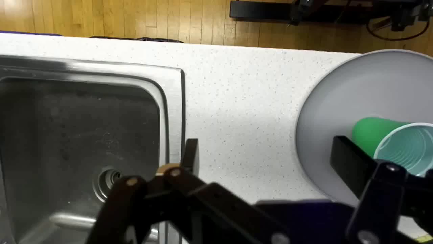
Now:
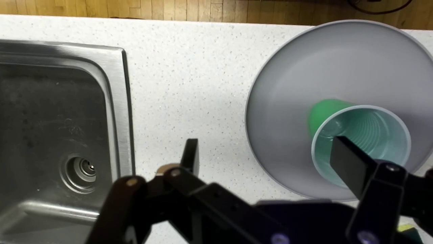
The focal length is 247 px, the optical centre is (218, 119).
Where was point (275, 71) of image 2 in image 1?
[323, 91]
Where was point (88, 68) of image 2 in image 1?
[146, 86]
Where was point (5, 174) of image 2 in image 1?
[39, 186]
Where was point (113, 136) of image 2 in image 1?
[165, 149]
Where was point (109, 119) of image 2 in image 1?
[162, 133]
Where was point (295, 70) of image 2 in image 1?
[341, 91]
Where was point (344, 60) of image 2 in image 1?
[385, 83]
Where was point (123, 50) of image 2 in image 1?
[182, 70]
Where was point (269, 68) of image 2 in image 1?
[318, 89]
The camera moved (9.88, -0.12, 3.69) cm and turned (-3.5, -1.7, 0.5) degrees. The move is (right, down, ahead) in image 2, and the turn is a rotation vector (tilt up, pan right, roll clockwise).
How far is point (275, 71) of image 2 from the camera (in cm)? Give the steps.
Match in image 1: (323, 91)
Lens distortion: small
Without the rotation = (323, 91) rotated by (3.5, 1.7, -0.5) degrees = (332, 74)
Shift in x = 332 - 275 = 57 px
Pixels from centre = 332 - 218 = 114 px
Depth = (focal length * move right - pixels from centre * move ahead) / shift = (247 * 9.88 - 114 * 3.69) / 57 = (2440.36 - 420.66) / 57 = 2019.7 / 57 = 35.4 cm
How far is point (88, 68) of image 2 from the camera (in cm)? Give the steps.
Match in image 1: (146, 86)
Lens distortion: small
Without the rotation = (146, 86) rotated by (3.5, 1.7, -0.5) degrees = (153, 71)
Shift in x = 153 - 88 = 65 px
Pixels from centre = 153 - 218 = -65 px
Depth = (focal length * move right - pixels from centre * move ahead) / shift = (247 * 9.88 - (-65) * 3.69) / 65 = (2440.36 - (-239.85)) / 65 = 2680.21 / 65 = 41.2 cm
